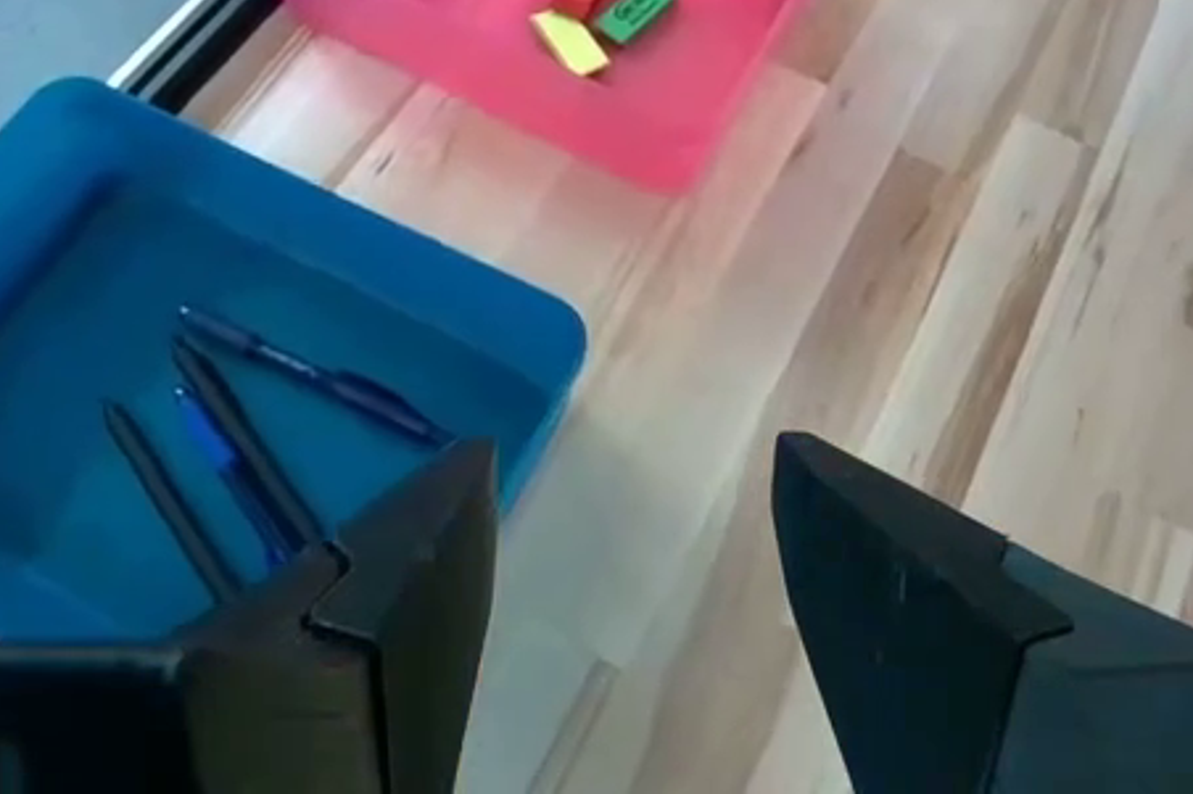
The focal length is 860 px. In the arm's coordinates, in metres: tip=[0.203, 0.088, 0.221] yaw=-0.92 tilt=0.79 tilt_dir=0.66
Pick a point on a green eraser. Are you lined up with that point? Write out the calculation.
Green eraser: at (634, 11)
Where the gripper would land if lowered straight down: (607, 647)
Gap right in the image ≈ 0.020 m
Gap up in the image ≈ 0.312 m
Image right, in the arm's axes = (cos(yaw), sin(yaw)) = (cos(-0.92), sin(-0.92)) = (0.606, -0.796)
Image up, in the arm's axes = (-sin(yaw), cos(yaw)) = (0.796, 0.606)
Move = gap right × image right + gap up × image up = 0.020 × (0.606, -0.796) + 0.312 × (0.796, 0.606) = (0.260, 0.173) m
Target = tip + move = (0.203, 0.088) + (0.260, 0.173) = (0.463, 0.261) m
Length of the move = √(0.260² + 0.173²) = 0.312 m
Lined up (within 0.02 m)? 0.312 ≥ 0.02, so no
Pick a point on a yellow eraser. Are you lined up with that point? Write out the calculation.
Yellow eraser: at (563, 32)
Where the gripper would land if lowered straight down: (607, 647)
Gap right in the image ≈ -0.017 m
Gap up in the image ≈ 0.300 m
Image right, in the arm's axes = (cos(yaw), sin(yaw)) = (cos(-0.92), sin(-0.92)) = (0.606, -0.796)
Image up, in the arm's axes = (-sin(yaw), cos(yaw)) = (0.796, 0.606)
Move = gap right × image right + gap up × image up = -0.017 × (0.606, -0.796) + 0.300 × (0.796, 0.606) = (0.228, 0.195) m
Target = tip + move = (0.203, 0.088) + (0.228, 0.195) = (0.431, 0.283) m
Length of the move = √(0.228² + 0.195²) = 0.300 m
Lined up (within 0.02 m)? 0.300 ≥ 0.02, so no
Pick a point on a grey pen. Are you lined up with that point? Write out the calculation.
Grey pen: at (352, 389)
Where the gripper would land if lowered straight down: (607, 647)
Gap right in the image ≈ -0.107 m
Gap up in the image ≈ 0.104 m
Image right, in the arm's axes = (cos(yaw), sin(yaw)) = (cos(-0.92), sin(-0.92)) = (0.606, -0.796)
Image up, in the arm's axes = (-sin(yaw), cos(yaw)) = (0.796, 0.606)
Move = gap right × image right + gap up × image up = -0.107 × (0.606, -0.796) + 0.104 × (0.796, 0.606) = (0.018, 0.148) m
Target = tip + move = (0.203, 0.088) + (0.018, 0.148) = (0.221, 0.236) m
Length of the move = √(0.018² + 0.148²) = 0.149 m
Lined up (within 0.02 m)? 0.149 ≥ 0.02, so no
